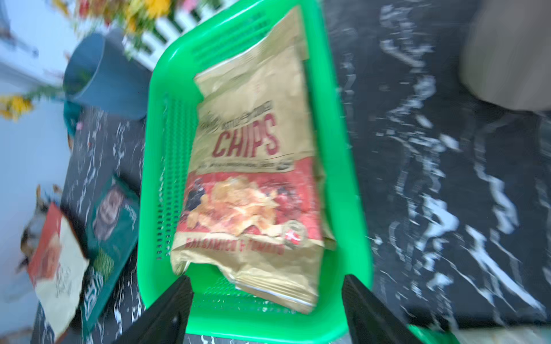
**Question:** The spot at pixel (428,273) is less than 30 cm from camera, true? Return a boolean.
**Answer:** true

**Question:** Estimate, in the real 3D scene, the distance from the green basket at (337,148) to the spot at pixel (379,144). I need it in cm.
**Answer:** 11.0

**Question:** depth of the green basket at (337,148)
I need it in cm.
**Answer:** 18.2

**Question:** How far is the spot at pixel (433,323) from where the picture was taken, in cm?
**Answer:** 20.0

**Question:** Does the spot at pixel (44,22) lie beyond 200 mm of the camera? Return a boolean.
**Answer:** true

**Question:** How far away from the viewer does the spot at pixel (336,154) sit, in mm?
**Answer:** 182

